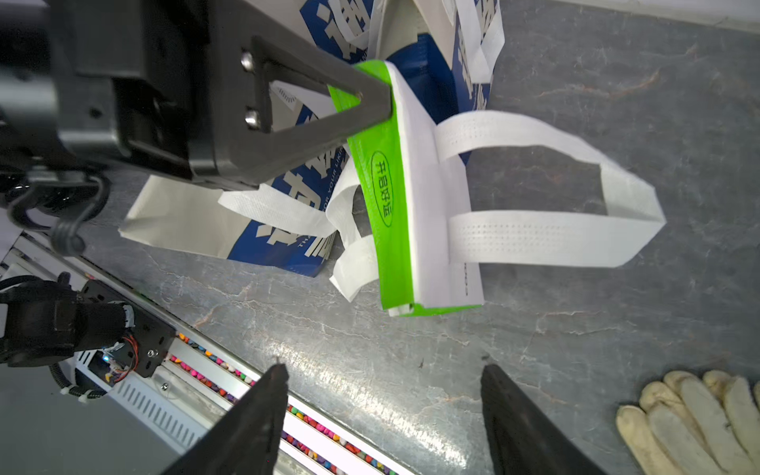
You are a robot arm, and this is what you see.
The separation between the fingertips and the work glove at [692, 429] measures 40 cm.
